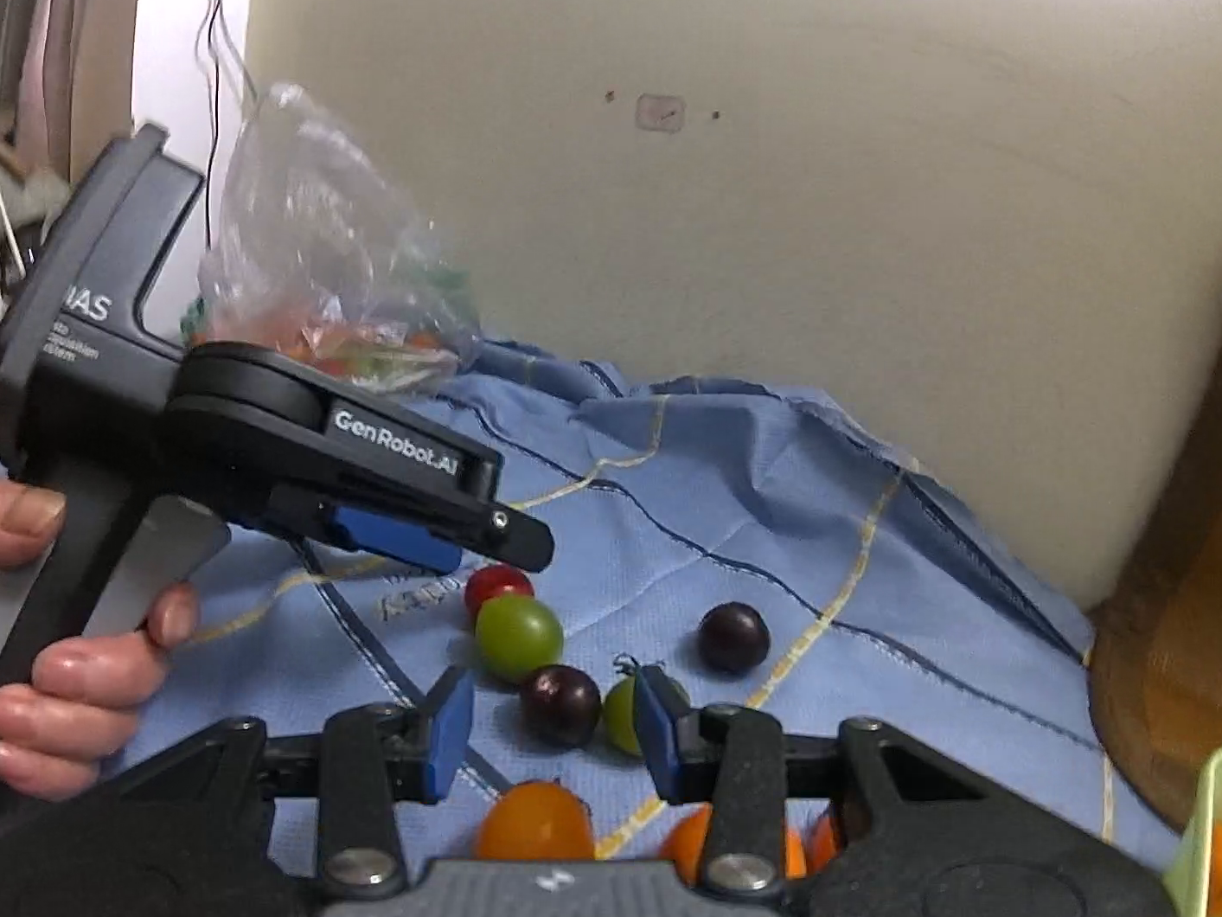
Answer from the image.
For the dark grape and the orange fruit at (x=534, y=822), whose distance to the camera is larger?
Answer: Of the dark grape and the orange fruit at (x=534, y=822), the one with the larger depth is the dark grape.
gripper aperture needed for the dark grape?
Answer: For the dark grape, the width is 2.6 centimetres.
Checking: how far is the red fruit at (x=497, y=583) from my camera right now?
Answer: The distance between the lens and the red fruit at (x=497, y=583) is 23.8 centimetres.
